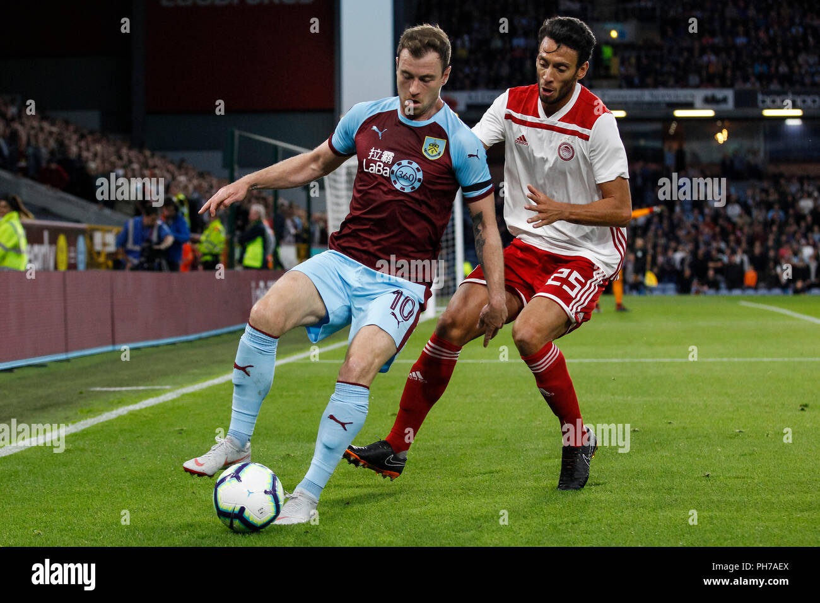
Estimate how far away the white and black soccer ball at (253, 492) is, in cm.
365.8
